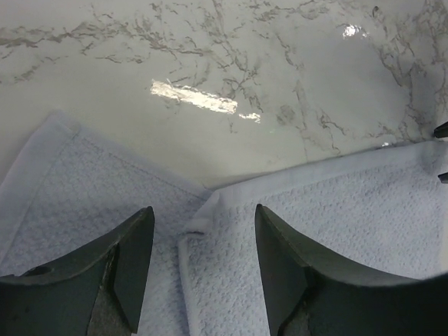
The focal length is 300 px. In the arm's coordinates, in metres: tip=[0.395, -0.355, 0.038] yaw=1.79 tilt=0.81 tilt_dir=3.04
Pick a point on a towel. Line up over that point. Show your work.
Towel: pixel (373, 205)
Where the gripper would land: (190, 203)
Error right in the image ≈ 0.144 m
Error up in the image ≈ -0.014 m
Image right, in the arm's axes = (cos(yaw), sin(yaw)) = (cos(1.79), sin(1.79)) = (-0.217, 0.976)
Image up, in the arm's axes = (-sin(yaw), cos(yaw)) = (-0.976, -0.217)
Move = error right · image right + error up · image up = 0.144 · (-0.217, 0.976) + (-0.014) · (-0.976, -0.217) = (-0.018, 0.144) m
Target = tip + move = (0.395, -0.355) + (-0.018, 0.144) = (0.377, -0.211) m
Distance to move = √((-0.018)² + 0.144²) = 0.145 m
Lined up before the move (within 0.02 m)? 0.145 ≥ 0.02, so no
